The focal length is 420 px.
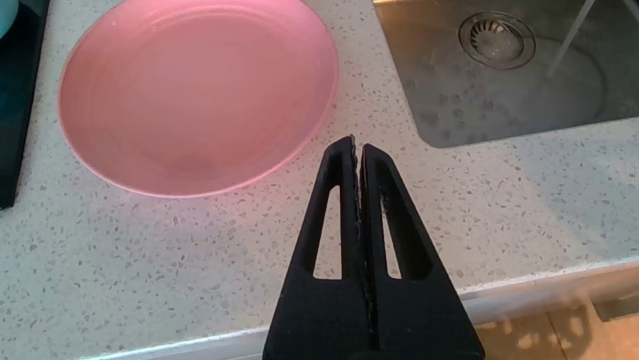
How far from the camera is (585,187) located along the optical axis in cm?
29.8

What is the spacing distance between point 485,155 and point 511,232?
60mm

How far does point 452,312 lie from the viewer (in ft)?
0.27

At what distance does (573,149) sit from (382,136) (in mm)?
141

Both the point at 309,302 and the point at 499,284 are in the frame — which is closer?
the point at 309,302

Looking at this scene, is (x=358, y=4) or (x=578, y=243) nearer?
(x=578, y=243)

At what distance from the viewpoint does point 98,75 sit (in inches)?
13.05

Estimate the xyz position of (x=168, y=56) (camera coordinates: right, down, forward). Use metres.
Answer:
(-0.129, -0.105, 0.350)

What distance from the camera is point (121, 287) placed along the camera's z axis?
0.869 ft

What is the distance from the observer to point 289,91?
0.32 meters

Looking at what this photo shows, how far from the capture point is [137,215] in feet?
0.94

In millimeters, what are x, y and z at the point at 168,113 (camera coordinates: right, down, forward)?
(-120, -53, 326)

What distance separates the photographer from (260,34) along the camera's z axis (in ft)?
1.14

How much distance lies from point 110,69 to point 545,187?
1.143ft

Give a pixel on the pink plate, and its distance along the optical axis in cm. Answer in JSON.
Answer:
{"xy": [199, 84], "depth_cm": 34.0}

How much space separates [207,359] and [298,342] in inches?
9.20

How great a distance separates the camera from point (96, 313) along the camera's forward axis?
0.845 ft
